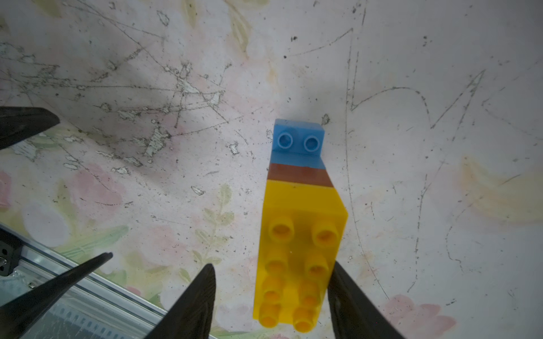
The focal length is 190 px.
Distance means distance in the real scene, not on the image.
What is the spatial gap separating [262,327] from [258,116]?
0.950 feet

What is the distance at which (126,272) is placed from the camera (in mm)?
261

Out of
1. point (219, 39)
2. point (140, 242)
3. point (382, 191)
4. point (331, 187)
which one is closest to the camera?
point (331, 187)

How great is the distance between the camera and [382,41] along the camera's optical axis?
146 millimetres

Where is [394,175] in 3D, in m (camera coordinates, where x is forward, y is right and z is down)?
(0.184, 0.122, 0.009)

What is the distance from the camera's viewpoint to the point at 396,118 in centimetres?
16.5

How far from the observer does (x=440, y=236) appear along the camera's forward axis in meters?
0.206

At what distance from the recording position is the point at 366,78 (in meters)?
0.156

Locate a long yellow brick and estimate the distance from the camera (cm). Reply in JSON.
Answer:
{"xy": [300, 235], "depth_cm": 7.9}

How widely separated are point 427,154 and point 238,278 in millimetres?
248

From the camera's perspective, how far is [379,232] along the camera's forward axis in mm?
209

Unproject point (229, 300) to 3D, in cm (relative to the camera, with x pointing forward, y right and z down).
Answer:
(26.8, -5.5, 17.7)

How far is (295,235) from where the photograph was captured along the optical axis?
79mm

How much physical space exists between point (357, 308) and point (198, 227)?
19.5 centimetres

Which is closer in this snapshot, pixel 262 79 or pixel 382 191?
pixel 262 79

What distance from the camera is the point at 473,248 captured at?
8.20 inches

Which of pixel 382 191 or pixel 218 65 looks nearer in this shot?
pixel 218 65

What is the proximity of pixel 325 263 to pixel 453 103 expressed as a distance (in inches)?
6.84
